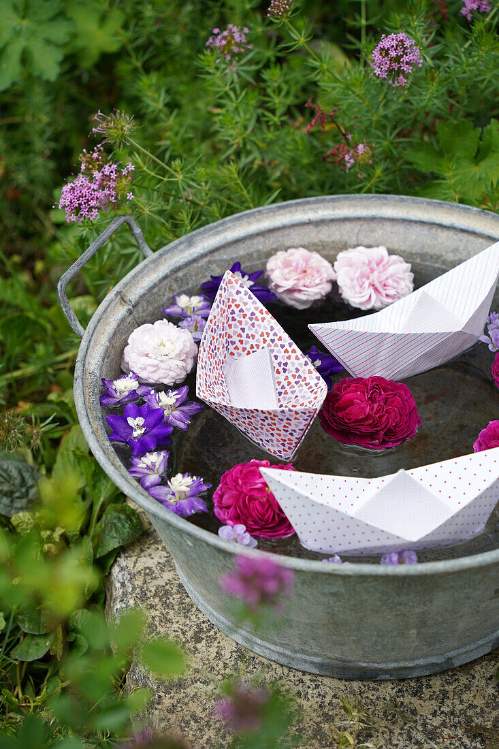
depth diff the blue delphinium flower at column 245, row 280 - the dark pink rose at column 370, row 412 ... 112 millimeters
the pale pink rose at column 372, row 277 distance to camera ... 755 millimeters
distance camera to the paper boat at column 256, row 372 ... 688 millimeters
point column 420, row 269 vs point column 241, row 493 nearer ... point column 241, row 493
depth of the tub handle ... 688 millimeters
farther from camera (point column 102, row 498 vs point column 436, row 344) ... point column 102, row 498
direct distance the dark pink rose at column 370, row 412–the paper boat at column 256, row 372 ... 89 millimeters
